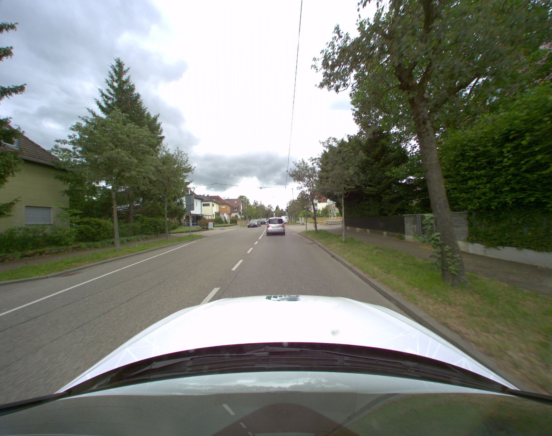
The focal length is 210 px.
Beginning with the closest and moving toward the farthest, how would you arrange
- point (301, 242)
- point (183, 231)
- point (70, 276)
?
1. point (70, 276)
2. point (301, 242)
3. point (183, 231)

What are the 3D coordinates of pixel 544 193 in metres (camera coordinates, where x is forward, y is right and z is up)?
(4.37, 5.60, 0.49)

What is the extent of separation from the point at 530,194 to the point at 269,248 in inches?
336

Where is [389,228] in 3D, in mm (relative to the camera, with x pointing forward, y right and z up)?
(11445, 6072, -617)

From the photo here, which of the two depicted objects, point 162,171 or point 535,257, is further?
point 162,171

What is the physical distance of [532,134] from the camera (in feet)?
14.6

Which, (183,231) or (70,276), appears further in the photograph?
(183,231)

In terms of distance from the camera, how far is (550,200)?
4.35m

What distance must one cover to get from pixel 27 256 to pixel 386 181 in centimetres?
1774

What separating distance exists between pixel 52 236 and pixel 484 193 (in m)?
18.1

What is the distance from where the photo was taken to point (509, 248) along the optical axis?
17.5ft

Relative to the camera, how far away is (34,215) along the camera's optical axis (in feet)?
53.8

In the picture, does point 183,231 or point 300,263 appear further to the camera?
point 183,231

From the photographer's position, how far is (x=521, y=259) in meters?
5.11

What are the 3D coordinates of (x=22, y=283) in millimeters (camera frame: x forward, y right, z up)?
(5983, -7470, -1920)

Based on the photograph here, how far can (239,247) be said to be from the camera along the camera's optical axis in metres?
10.9

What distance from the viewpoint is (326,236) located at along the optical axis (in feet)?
41.7

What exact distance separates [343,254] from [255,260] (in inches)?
126

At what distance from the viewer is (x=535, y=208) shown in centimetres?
476

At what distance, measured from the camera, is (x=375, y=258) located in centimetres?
621

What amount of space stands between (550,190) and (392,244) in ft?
15.5

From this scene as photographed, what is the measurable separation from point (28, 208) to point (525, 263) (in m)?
27.7

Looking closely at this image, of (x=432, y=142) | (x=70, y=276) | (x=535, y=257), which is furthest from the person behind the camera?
(x=70, y=276)
